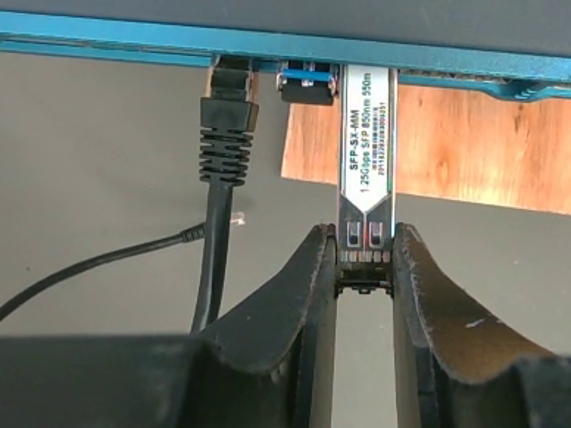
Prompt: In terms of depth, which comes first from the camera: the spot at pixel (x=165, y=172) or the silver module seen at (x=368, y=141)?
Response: the silver module seen at (x=368, y=141)

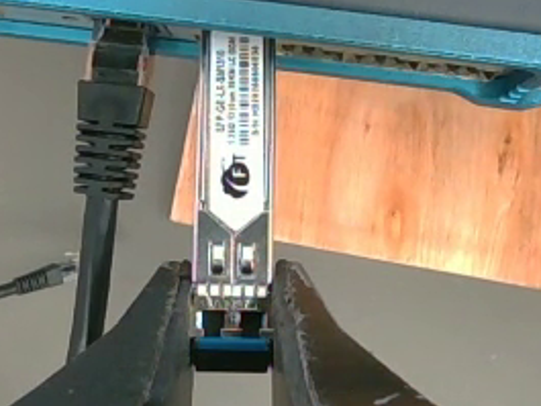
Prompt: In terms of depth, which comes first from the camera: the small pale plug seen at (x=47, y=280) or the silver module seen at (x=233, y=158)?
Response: the silver module

